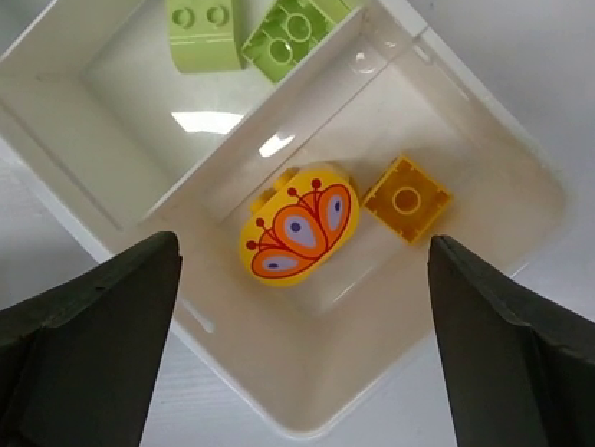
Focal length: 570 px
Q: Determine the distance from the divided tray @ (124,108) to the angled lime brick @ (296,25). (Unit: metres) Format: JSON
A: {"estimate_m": 0.102}
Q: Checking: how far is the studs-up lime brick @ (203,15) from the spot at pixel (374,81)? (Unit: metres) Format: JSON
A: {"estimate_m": 0.088}
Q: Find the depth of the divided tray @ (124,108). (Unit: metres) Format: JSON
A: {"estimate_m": 0.292}
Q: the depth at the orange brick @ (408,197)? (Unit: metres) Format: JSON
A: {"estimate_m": 0.266}
